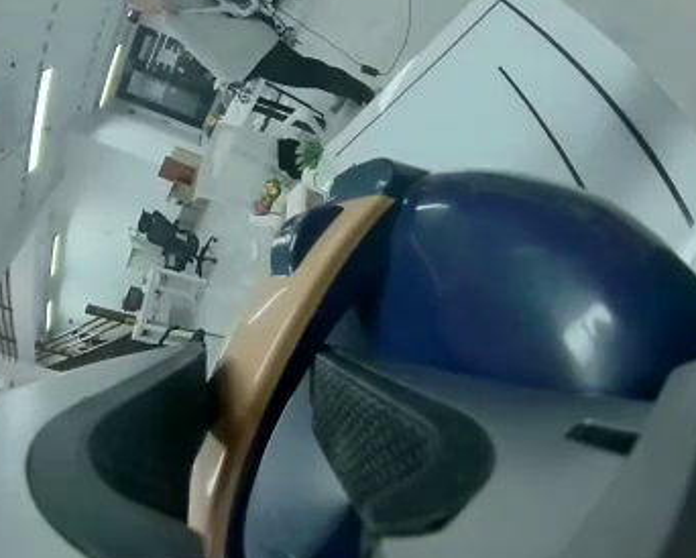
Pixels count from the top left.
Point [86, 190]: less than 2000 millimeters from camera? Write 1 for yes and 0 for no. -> 0
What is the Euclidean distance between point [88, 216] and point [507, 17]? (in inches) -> 223.1 inches
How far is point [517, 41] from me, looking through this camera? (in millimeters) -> 341 millimeters
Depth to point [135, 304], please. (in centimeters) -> 302.1 centimeters
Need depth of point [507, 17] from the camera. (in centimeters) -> 34.8 centimeters
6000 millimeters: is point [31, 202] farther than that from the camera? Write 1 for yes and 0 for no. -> 0
